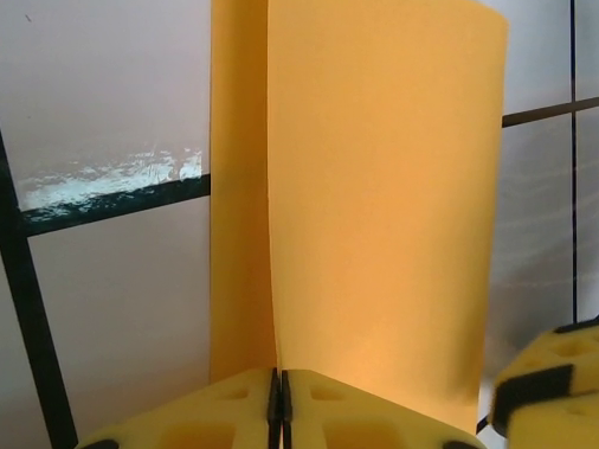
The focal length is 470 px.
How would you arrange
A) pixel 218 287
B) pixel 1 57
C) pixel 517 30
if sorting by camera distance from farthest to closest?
pixel 517 30, pixel 218 287, pixel 1 57

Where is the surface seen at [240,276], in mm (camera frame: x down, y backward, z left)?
(10, -94, 12)

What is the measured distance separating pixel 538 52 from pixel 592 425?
0.122 m

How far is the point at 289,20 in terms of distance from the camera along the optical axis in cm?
9.5

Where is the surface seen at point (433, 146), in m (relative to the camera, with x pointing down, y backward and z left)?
(-0.021, -0.129, -0.036)

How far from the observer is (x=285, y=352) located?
102mm

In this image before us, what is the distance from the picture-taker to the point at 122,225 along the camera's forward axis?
7.8 cm

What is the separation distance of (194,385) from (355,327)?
4.3 centimetres

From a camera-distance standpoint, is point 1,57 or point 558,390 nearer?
point 1,57

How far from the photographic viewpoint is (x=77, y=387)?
0.248 ft

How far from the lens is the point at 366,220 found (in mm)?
115

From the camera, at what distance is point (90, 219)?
75mm

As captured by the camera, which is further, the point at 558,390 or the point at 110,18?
the point at 558,390

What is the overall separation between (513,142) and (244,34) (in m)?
0.109

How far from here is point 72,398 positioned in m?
0.075

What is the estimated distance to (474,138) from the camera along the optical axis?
14.2cm

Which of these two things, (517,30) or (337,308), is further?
(517,30)

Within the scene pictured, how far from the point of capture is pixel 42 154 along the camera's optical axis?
69 mm

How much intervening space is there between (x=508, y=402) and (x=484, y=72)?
0.097 m

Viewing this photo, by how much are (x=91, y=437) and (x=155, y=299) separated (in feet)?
0.083

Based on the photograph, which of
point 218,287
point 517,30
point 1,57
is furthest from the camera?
point 517,30

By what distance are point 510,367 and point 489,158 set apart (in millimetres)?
64

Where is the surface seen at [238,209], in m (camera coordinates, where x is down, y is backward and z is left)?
(-0.003, -0.092, 0.012)
